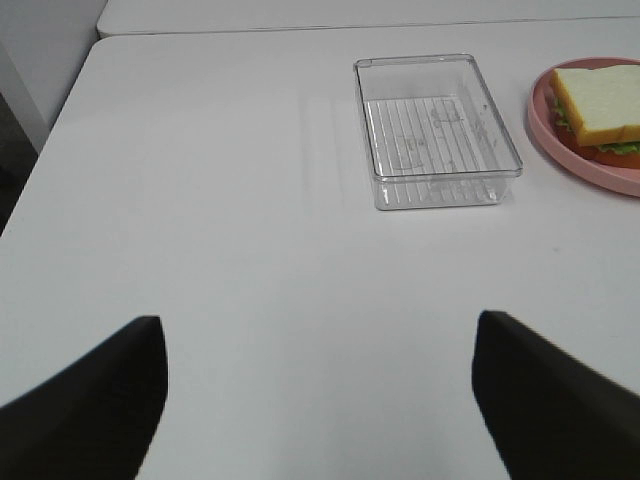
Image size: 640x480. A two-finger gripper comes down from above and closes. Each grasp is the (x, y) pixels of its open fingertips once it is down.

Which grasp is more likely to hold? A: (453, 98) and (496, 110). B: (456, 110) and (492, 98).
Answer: B

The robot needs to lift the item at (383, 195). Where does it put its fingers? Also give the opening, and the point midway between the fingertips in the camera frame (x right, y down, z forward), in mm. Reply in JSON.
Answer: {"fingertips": [[351, 145], [377, 137]], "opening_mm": 30, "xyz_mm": [48, -79, 514]}

